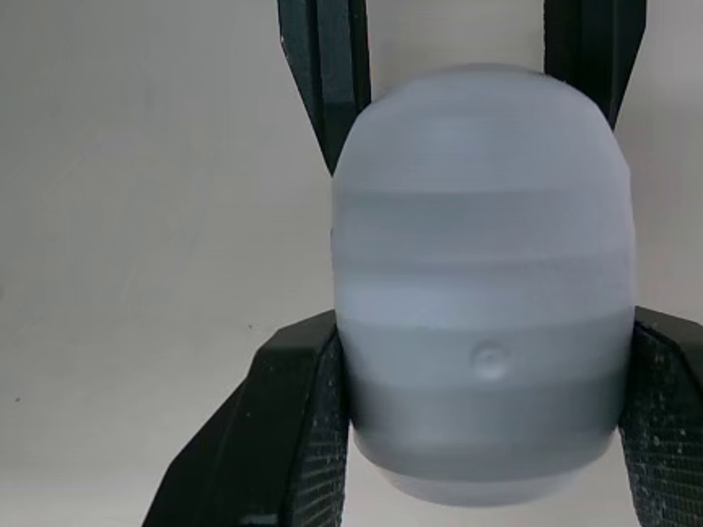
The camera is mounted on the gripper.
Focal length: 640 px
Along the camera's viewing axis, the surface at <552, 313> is seventy-five millimetres out.
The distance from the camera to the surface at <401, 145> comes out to eighty-two millimetres.
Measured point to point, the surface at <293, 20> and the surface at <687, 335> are eighty-two millimetres apart.
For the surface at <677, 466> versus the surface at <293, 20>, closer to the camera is the surface at <677, 466>.
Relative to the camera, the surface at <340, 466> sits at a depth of eighty-seven millimetres.
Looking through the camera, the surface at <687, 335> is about seventy-five millimetres away.
